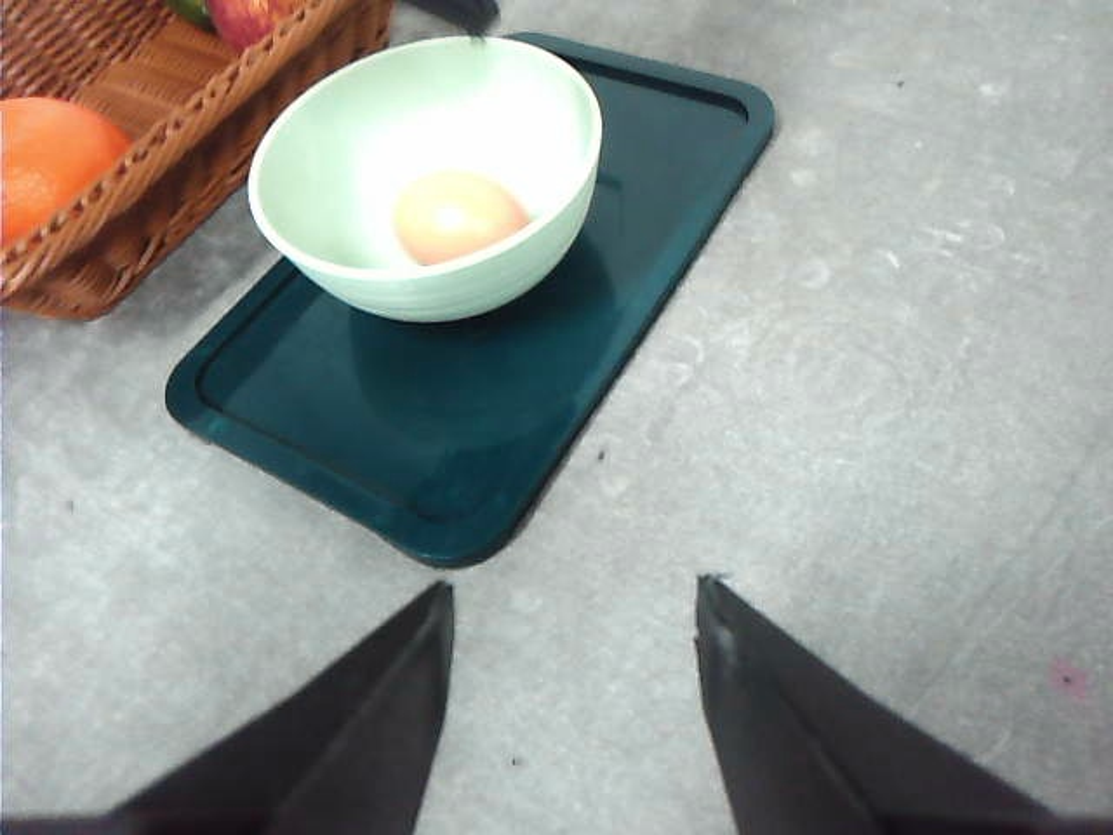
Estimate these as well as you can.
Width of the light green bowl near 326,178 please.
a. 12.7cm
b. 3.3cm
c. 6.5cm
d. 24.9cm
a
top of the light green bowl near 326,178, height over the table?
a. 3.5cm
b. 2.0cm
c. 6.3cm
c
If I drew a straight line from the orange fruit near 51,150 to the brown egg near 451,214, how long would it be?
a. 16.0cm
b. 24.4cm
a
